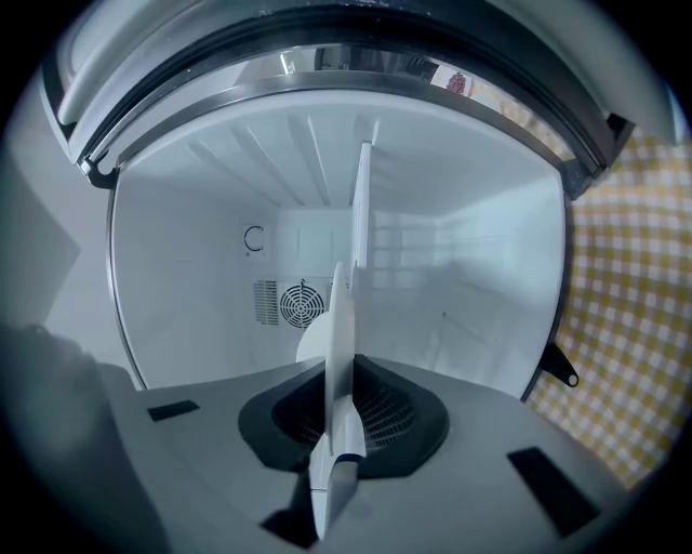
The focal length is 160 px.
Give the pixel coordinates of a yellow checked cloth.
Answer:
(633,324)

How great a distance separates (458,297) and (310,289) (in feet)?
0.798

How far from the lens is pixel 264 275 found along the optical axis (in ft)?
0.914

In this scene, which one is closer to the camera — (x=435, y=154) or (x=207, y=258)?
(x=435, y=154)

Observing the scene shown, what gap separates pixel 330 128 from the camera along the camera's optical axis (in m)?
0.081

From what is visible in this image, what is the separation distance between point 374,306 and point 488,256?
0.193 metres

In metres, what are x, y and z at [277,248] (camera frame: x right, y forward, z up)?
(-0.121, 0.271, 0.050)

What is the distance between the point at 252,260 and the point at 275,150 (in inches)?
8.63

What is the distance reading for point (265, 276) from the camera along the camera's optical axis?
279 millimetres

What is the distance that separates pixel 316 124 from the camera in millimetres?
78

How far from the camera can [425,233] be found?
0.880 ft

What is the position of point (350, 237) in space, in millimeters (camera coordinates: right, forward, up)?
(7, 268, 66)

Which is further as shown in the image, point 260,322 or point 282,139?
point 260,322

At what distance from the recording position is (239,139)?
80 mm

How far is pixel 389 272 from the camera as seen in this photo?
0.279m

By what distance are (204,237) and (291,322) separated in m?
0.202

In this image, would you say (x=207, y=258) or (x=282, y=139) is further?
(x=207, y=258)

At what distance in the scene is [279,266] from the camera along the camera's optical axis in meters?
0.276
